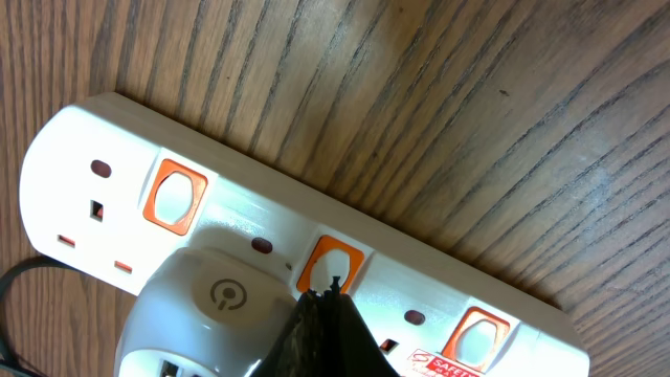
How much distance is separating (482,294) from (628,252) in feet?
0.17

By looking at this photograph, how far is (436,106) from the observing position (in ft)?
0.32

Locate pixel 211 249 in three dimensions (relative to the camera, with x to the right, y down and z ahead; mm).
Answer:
(-37, 19, 105)

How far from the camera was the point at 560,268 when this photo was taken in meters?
0.12

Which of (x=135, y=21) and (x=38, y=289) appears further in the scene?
(x=38, y=289)

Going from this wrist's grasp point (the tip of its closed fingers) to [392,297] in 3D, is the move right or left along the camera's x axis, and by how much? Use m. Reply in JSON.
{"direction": "right", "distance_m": 0.019}

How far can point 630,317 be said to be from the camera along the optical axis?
0.12m

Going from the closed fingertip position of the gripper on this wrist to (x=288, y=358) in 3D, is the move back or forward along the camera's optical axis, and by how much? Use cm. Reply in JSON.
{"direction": "back", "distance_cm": 3.4}

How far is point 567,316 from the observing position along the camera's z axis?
127 millimetres

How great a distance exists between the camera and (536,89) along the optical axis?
0.302 feet

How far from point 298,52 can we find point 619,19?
0.08 m

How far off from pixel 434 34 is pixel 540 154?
4.8 centimetres

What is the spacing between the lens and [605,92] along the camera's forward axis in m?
0.09

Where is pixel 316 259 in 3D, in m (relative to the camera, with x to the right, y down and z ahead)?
(-0.005, 0.022, 0.106)

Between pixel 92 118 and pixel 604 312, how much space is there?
185 millimetres

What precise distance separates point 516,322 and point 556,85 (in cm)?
7.3

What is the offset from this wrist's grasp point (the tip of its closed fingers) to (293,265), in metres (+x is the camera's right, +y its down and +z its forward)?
(-0.012, -0.010, 0.012)

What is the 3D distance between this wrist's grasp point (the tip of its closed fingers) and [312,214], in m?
0.03

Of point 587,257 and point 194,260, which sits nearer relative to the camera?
point 194,260

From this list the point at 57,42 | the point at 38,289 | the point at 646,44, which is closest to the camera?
the point at 646,44

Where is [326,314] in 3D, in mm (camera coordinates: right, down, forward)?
(-1, 30, 80)

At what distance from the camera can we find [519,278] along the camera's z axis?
4.84 inches

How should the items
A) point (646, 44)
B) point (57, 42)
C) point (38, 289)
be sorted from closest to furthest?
point (646, 44), point (57, 42), point (38, 289)

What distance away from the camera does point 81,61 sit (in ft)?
0.36

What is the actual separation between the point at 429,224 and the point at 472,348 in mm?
42

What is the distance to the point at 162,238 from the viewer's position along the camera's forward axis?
109mm
